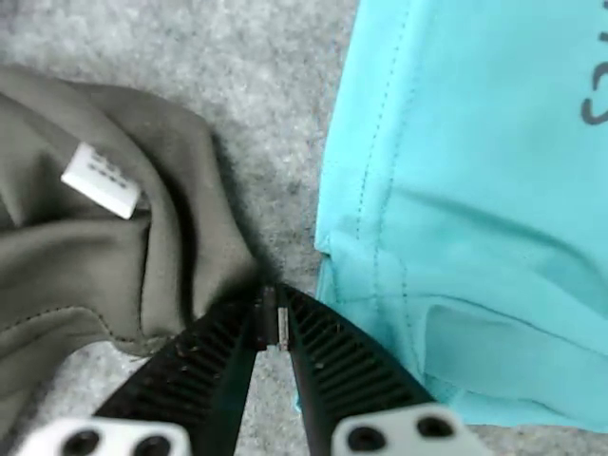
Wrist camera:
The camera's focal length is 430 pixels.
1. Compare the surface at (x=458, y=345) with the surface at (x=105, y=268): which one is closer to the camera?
surface at (x=105, y=268)
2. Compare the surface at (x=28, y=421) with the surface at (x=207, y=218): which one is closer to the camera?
surface at (x=207, y=218)
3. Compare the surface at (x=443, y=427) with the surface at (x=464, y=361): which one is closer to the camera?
surface at (x=443, y=427)
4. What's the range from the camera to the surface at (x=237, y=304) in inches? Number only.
4.4
